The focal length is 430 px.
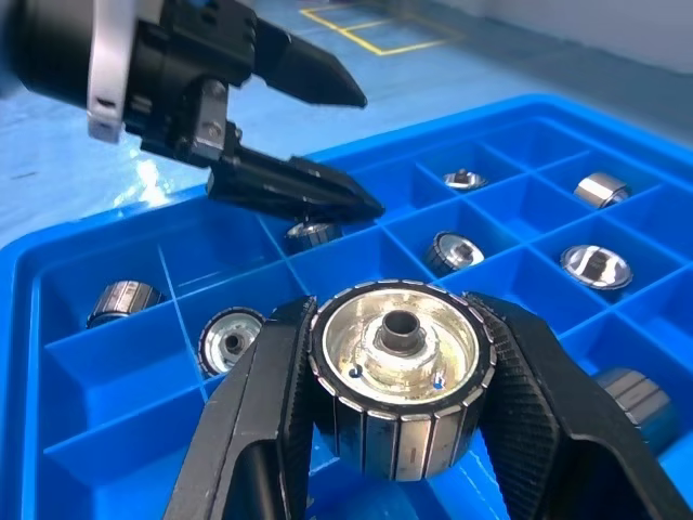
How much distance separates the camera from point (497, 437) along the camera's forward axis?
0.248 ft

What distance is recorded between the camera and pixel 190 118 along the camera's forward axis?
15.4 cm

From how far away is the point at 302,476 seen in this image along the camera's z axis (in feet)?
0.23

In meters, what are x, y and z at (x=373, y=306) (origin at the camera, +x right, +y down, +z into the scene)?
(0.007, 0.010, 0.088)

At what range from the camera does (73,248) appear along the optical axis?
0.626ft

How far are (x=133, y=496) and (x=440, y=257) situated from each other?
0.539ft

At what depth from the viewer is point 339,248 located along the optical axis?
21.1 cm

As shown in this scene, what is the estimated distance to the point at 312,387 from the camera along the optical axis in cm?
7.5

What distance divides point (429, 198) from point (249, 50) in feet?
0.44

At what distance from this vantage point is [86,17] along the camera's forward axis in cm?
13.1

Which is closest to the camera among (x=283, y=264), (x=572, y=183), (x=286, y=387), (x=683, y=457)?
(x=286, y=387)

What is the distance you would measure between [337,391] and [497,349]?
0.03 m

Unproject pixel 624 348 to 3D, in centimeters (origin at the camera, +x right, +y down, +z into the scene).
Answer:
(11.6, 3.6, 17.1)

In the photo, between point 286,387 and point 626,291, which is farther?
point 626,291

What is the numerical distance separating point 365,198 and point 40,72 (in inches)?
5.08

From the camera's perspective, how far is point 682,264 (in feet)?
0.62

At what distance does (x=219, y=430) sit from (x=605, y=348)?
0.17 metres

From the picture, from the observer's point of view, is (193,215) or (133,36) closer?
(133,36)

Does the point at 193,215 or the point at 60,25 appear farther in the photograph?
the point at 193,215

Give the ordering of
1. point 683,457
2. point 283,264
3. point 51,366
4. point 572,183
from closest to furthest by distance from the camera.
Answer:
point 683,457
point 51,366
point 283,264
point 572,183

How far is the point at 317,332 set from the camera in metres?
0.08

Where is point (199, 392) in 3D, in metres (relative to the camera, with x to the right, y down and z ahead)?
(-0.049, 0.047, 0.149)

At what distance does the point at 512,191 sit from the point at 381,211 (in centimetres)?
9.1
